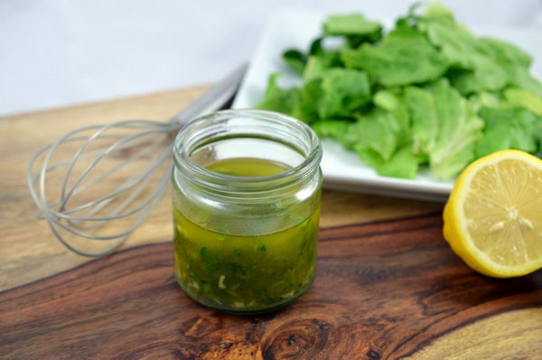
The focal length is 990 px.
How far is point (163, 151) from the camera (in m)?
0.518
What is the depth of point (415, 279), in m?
0.452
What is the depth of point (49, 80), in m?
0.731
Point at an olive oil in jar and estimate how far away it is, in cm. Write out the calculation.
Position in the image: (247, 251)
Edge pixels: (179, 281), (318, 218)
Size in the image = sqrt((318 - 179)^2 + (281 - 218)^2) = 153 px
Actual size: about 6.3 cm
Depth = focal length * actual size / size in the image = 990 * 6.3 / 153 = 40.8 cm
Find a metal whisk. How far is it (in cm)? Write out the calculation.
Position in the image: (112, 173)
Edge pixels: (47, 222), (246, 68)
Size in the image = sqrt((246 - 47)^2 + (222 - 68)^2) = 252 px
Actual size: about 12.8 cm
Depth = focal length * actual size / size in the image = 990 * 12.8 / 252 = 50.3 cm
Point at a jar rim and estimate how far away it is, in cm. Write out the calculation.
Position in the image: (247, 181)
Edge pixels: (173, 152), (320, 154)
Size in the image = sqrt((320 - 173)^2 + (154 - 152)^2) = 147 px
Actual size: about 5.9 cm
Depth = focal length * actual size / size in the image = 990 * 5.9 / 147 = 39.7 cm
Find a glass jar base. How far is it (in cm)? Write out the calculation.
Position in the image: (246, 310)
Edge pixels: (190, 298), (309, 287)
Size in the image = sqrt((309 - 190)^2 + (298 - 287)^2) = 120 px
Actual size: about 5.1 cm
Depth = focal length * actual size / size in the image = 990 * 5.1 / 120 = 42.1 cm
